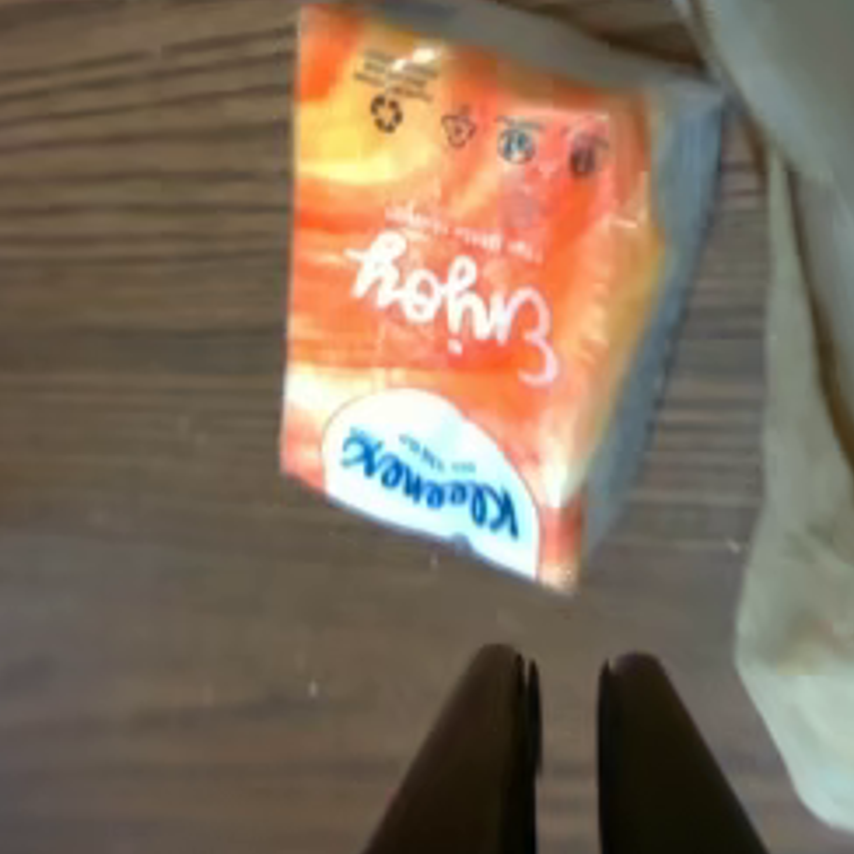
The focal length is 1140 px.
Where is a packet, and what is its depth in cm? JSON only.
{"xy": [505, 169], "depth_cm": 14.0}
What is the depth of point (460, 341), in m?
0.15
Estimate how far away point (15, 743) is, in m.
0.30
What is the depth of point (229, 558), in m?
0.24
